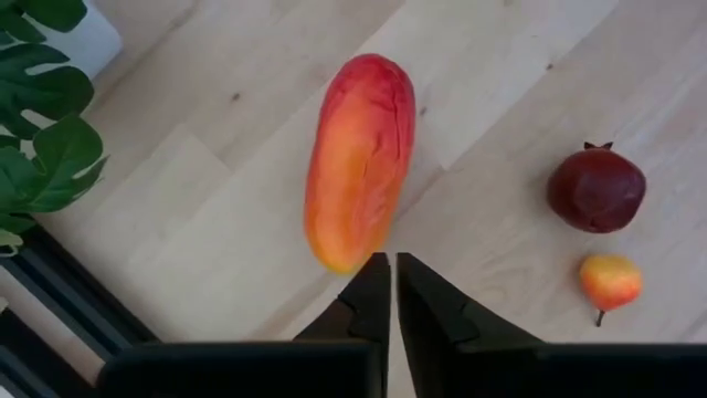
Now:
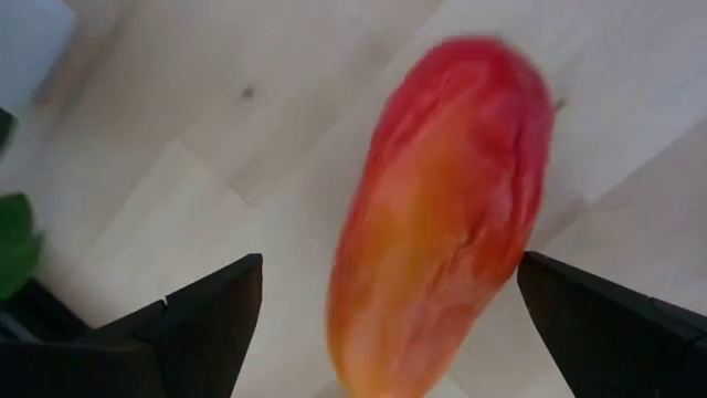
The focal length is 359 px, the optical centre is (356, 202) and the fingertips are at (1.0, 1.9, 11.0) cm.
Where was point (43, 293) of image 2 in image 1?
[55, 242]
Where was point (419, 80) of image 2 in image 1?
[343, 74]
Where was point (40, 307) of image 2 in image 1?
[54, 251]
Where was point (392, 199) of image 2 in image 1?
[335, 132]
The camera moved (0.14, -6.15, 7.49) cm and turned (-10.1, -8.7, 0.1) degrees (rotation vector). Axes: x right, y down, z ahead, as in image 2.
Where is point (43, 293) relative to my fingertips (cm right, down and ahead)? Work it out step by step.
In image 1: (55, 242)
Lens distortion: small
With the camera's turn undone = (55, 242) rotated by (10.1, 8.7, -0.1) degrees = (139, 178)
Disparity in y = 178 - 293 = -115 px
Pixels from centre = 178 - 202 = -24 px
Depth = (focal length × move down - pixels from centre × move ahead) / disparity = (359 × (-6.15) - (-24) × 7.49) / (-115) = (-2207.85 - (-179.76)) / (-115) = -2028.09 / (-115) = 17.6 cm
Right of the camera ≈ -15.6 cm
Down from the camera ≈ 4.6 cm
Offset = (right, down, depth) - fingertips = (-15.6, 4.6, 17.6) - (1.0, 1.9, 11.0) = (-16.6, 2.7, 6.6) cm
Between the fingers? no
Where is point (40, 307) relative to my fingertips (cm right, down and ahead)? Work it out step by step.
In image 1: (54, 251)
Lens distortion: small
With the camera's turn undone = (54, 251) rotated by (10.1, 8.7, -0.1) degrees = (139, 186)
Disparity in y = 186 - 307 = -121 px
Pixels from centre = 186 - 202 = -16 px
Depth = (focal length × move down - pixels from centre × move ahead) / disparity = (359 × (-6.15) - (-16) × 7.49) / (-121) = (-2207.85 - (-119.84)) / (-121) = -2088.01 / (-121) = 17.3 cm
Right of the camera ≈ -15.5 cm
Down from the camera ≈ 5.1 cm
Offset = (right, down, depth) - fingertips = (-15.5, 5.1, 17.3) - (1.0, 1.9, 11.0) = (-16.5, 3.2, 6.3) cm
Between the fingers? no
